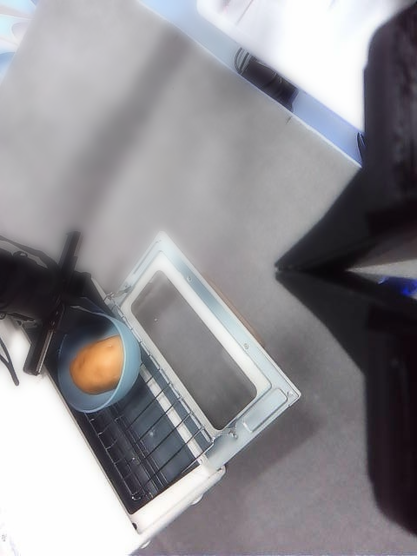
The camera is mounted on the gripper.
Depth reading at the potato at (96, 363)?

501mm

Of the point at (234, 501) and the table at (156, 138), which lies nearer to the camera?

the point at (234, 501)

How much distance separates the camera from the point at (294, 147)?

515mm

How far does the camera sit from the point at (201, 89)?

591mm

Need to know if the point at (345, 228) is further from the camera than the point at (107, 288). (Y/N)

N

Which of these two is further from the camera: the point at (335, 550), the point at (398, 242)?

the point at (335, 550)

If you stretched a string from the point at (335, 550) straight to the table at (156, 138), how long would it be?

619mm

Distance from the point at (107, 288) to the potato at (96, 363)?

204mm

